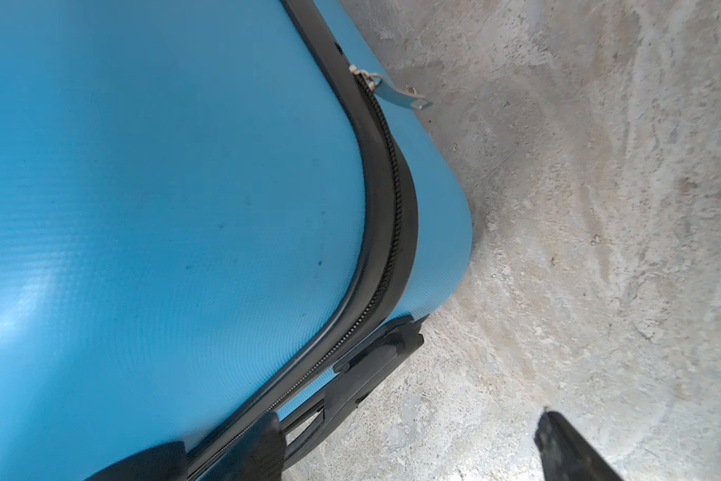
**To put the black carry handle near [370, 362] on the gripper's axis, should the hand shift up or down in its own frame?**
Down

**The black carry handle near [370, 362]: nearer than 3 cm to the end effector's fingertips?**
No

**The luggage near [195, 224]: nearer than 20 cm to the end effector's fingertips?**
Yes

